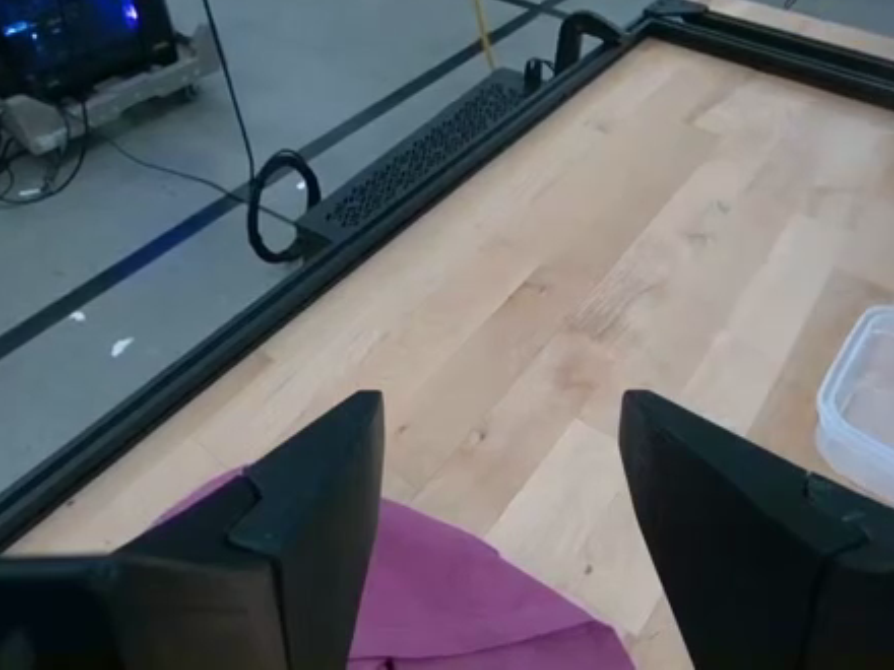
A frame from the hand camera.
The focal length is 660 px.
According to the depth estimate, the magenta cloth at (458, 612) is 12.5 inches from the camera.
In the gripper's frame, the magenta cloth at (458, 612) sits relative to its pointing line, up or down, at 7.5 inches down.
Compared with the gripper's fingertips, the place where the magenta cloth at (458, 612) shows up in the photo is lower.
